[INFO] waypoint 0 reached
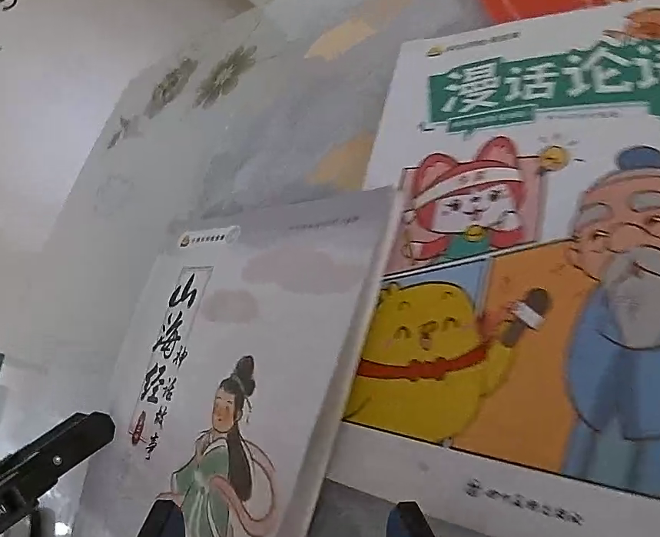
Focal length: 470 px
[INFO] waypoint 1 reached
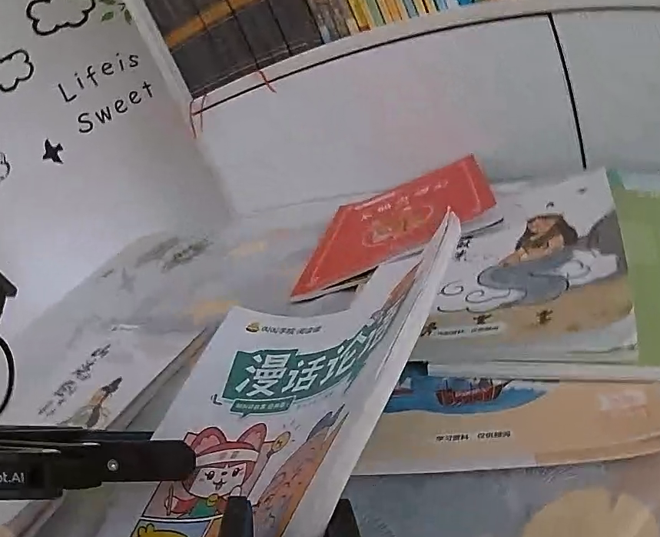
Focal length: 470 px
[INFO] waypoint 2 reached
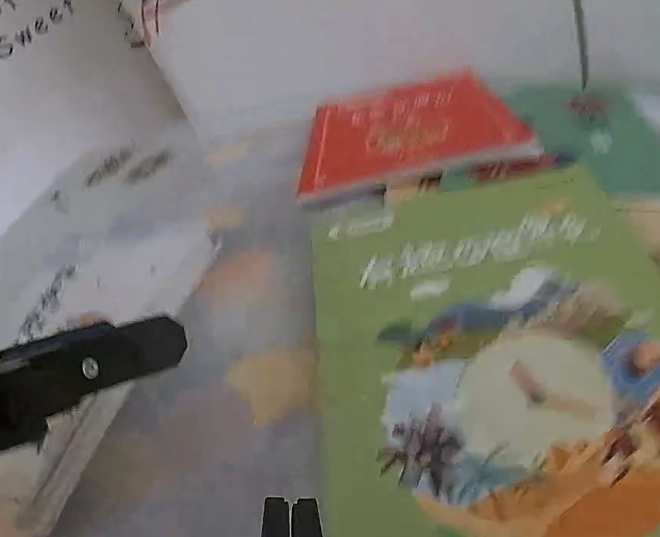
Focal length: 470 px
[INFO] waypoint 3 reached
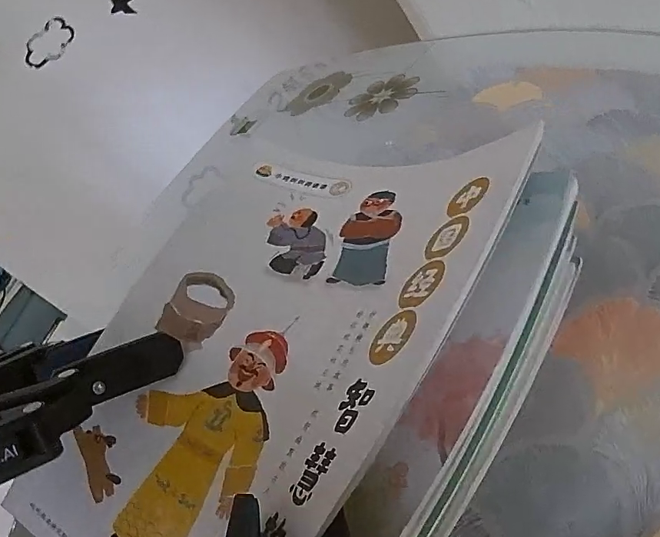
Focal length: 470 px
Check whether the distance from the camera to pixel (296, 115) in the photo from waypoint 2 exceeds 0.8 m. No.
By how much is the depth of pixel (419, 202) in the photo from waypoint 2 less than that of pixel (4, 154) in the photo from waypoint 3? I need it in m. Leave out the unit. 0.819
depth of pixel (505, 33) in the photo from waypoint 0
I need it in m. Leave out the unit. 0.191
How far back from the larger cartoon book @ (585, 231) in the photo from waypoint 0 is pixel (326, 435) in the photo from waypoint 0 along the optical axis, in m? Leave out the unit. 0.026
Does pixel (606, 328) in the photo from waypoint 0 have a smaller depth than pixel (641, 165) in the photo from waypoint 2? Yes.
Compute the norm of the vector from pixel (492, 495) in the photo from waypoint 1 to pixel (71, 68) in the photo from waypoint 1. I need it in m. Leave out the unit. 1.978
